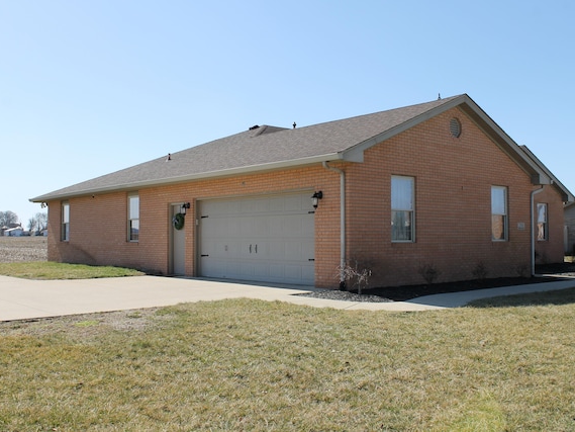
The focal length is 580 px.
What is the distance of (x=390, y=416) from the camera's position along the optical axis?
469 cm

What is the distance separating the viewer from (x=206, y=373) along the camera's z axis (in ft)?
18.5

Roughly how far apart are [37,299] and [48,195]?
15.3 meters

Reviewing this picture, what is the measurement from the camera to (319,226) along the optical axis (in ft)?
42.6

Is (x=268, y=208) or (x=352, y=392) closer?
(x=352, y=392)

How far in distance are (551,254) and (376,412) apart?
828 inches

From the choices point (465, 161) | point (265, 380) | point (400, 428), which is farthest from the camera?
point (465, 161)

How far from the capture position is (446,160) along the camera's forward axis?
14.9m

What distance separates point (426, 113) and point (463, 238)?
3.56 m

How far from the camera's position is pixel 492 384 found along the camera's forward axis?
17.7 feet

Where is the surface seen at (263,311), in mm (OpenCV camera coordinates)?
(-368, 1440, 8842)

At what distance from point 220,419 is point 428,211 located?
35.1 feet

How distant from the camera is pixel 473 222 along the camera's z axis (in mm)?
15710

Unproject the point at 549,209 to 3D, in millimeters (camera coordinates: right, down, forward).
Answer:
(10607, -246, 23706)

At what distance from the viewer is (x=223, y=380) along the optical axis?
5.45 meters

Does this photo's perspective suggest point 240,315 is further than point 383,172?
No

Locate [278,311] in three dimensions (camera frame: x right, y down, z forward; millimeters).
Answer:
(-138, 1438, 8827)

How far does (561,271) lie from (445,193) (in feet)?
23.6

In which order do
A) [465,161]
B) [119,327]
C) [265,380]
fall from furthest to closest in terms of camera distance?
[465,161] > [119,327] > [265,380]

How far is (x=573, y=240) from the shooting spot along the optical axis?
28.4 meters

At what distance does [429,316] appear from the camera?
341 inches

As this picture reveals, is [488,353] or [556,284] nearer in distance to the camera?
[488,353]

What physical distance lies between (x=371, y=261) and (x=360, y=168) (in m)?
2.04
